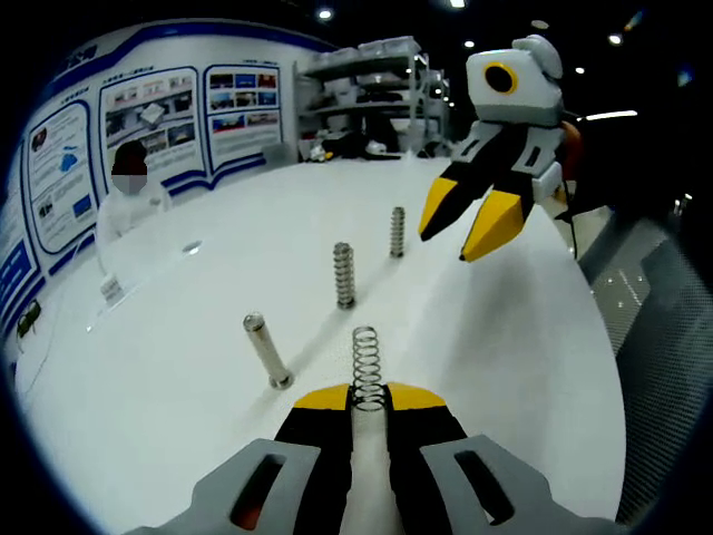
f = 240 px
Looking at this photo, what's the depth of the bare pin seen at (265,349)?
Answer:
0.117 metres.
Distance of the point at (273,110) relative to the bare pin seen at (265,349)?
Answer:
2.793 metres.
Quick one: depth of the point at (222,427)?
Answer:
0.107 metres.
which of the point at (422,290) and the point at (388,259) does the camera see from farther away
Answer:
The point at (388,259).
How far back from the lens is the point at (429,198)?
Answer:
0.154 metres.
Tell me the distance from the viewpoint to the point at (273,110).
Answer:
2.010 metres.
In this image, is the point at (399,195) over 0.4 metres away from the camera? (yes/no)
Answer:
Yes.
